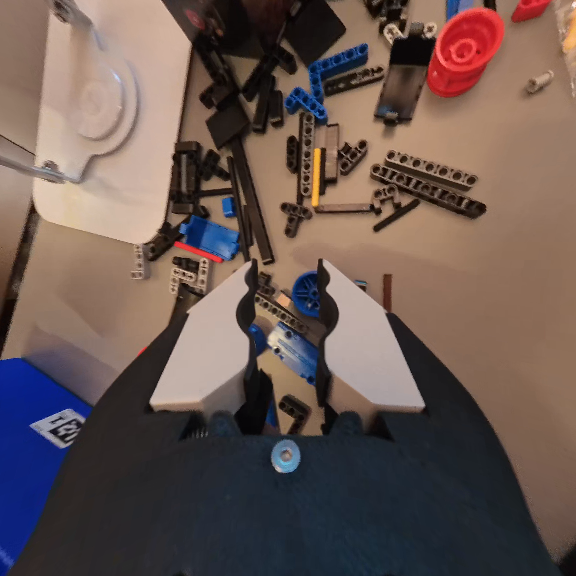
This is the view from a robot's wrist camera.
Q: depth from camera for the point at (132, 118)
In centimetres, please. Roughly is fine. Reply in plain English.
A: The image puts the point at (132, 118) at a depth of 20 cm.
Q: depth from camera for the point at (569, 426)
In centimetres, please. Roughly is fine. Reply in plain English.
A: The image puts the point at (569, 426) at a depth of 14 cm.
Q: depth from camera for the point at (416, 99)
In centimetres, please. Roughly is fine. Reply in plain English.
A: The image puts the point at (416, 99) at a depth of 15 cm.
Q: depth from camera for the point at (6, 446)
In centimetres, please. Roughly is fine. Reply in plain English.
A: The image puts the point at (6, 446) at a depth of 18 cm.
Q: depth from camera for the point at (514, 275)
In centimetres, please. Roughly is fine. Reply in plain English.
A: The image puts the point at (514, 275) at a depth of 14 cm.
Q: depth from camera for the point at (269, 202)
In centimetres, please. Roughly is fine. Reply in plain English.
A: The image puts the point at (269, 202) at a depth of 18 cm.
